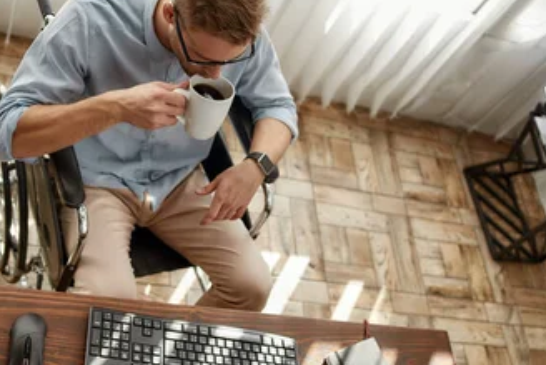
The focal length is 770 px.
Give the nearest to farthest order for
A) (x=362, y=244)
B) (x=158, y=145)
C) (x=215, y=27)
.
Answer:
1. (x=215, y=27)
2. (x=158, y=145)
3. (x=362, y=244)

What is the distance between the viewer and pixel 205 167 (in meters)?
2.03

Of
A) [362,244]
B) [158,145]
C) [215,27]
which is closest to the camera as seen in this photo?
[215,27]

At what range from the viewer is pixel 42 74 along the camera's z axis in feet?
5.24

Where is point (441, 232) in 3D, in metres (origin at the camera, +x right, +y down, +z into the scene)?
(0.66, 0.20, 3.13)

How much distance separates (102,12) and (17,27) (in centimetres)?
132

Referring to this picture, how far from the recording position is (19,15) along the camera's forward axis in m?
2.81

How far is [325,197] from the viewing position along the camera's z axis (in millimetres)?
3011

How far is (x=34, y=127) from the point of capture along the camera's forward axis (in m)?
1.51

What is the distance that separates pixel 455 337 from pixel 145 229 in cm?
138

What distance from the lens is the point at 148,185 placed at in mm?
1895

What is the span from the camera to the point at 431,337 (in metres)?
1.74

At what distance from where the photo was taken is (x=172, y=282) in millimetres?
2545

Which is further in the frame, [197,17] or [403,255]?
[403,255]

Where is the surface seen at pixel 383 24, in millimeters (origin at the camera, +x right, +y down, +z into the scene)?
(404, -585, 2917)

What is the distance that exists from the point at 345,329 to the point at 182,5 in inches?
29.6

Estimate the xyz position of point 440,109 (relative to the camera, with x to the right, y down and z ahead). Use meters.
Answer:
(0.71, -0.32, 3.43)

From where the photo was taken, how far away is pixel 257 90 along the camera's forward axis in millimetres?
1962

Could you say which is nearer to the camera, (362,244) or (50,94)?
(50,94)

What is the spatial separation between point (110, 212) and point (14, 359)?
22.0 inches

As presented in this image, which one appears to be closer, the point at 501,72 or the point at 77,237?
the point at 77,237

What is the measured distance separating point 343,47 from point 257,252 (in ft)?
4.15

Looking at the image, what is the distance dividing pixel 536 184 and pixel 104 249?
2308 millimetres
